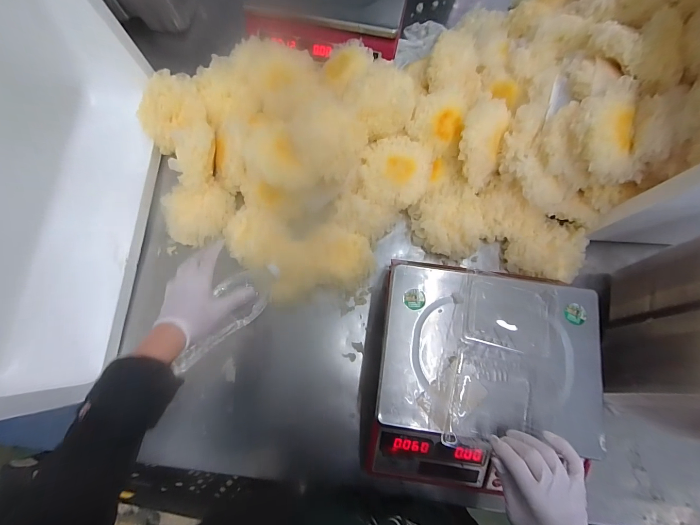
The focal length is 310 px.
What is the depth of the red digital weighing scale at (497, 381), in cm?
44.6
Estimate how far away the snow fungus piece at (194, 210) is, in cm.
55.1
